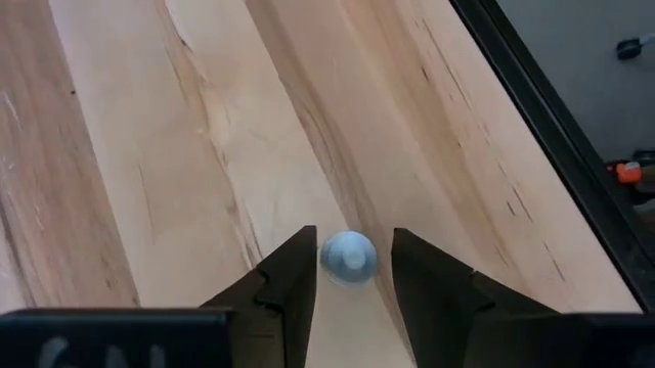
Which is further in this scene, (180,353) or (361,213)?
(361,213)

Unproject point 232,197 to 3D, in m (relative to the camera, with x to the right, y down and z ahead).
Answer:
(-0.042, 0.005, 0.142)

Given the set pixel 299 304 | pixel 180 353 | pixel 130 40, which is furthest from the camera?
pixel 130 40

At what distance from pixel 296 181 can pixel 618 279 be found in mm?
141

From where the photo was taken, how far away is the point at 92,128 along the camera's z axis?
14.8 centimetres

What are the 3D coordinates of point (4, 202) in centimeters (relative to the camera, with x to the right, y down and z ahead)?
(-13.8, 0.7, 13.9)

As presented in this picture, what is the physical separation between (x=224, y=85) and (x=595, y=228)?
0.177 m

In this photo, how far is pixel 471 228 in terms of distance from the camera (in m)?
0.140

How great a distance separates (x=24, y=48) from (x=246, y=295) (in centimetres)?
18.2

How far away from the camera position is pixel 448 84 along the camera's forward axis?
6.15 inches

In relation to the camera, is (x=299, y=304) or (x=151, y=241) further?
(x=151, y=241)

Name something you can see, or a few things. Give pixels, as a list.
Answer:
- small whitish food coloring bottle (349, 256)

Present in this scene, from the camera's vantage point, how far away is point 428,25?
0.164 metres

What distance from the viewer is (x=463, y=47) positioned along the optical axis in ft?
0.528

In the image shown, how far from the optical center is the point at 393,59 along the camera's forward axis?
15.9 cm

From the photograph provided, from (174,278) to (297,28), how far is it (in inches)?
5.03

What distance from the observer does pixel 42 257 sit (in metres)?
0.134

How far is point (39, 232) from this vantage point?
0.137m
